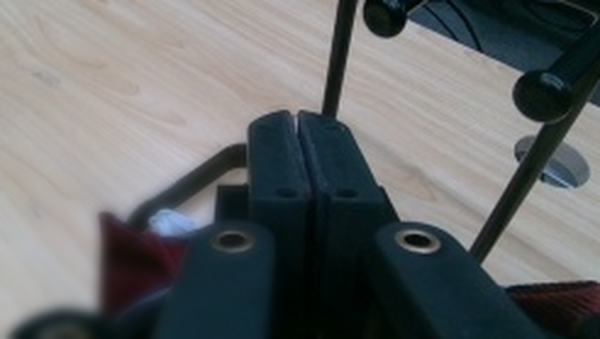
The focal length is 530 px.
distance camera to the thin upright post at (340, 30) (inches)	9
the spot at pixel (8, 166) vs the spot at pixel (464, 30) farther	spot at pixel (464, 30)
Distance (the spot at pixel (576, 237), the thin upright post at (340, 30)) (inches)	8
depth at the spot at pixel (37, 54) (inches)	16
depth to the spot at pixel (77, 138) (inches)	14
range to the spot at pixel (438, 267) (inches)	3
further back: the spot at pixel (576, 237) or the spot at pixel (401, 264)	spot at pixel (576, 237)
